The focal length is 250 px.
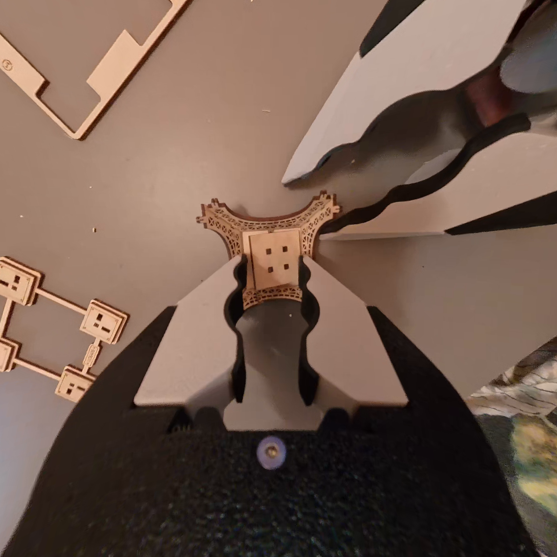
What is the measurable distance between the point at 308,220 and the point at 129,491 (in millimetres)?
132

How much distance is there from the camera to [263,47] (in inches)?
5.22

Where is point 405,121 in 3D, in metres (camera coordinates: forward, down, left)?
(0.143, -0.089, -0.072)

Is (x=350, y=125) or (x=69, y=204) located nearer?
(x=350, y=125)

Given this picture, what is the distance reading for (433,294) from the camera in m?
0.170

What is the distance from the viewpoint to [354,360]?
0.074 meters

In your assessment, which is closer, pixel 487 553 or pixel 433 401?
pixel 487 553

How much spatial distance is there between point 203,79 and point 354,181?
0.332 ft

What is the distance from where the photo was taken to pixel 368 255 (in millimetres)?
163

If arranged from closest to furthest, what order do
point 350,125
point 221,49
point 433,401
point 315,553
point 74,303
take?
point 315,553 → point 433,401 → point 350,125 → point 221,49 → point 74,303

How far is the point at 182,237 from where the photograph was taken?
0.516 ft

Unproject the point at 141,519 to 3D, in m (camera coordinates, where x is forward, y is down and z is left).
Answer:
(0.040, 0.041, 0.023)

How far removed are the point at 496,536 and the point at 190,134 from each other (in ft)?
0.604

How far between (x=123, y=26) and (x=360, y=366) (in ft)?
0.642

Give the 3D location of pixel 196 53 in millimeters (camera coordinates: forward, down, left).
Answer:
(133, -119, 43)

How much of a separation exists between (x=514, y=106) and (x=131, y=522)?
0.657 ft

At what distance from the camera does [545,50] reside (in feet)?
0.256

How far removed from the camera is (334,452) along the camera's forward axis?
50 millimetres

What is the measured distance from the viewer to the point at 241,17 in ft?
0.424

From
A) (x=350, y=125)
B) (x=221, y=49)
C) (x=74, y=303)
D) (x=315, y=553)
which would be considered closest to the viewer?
(x=315, y=553)

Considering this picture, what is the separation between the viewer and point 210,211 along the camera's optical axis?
13.6 cm

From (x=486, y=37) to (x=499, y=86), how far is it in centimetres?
6.9

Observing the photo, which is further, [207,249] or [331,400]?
[207,249]
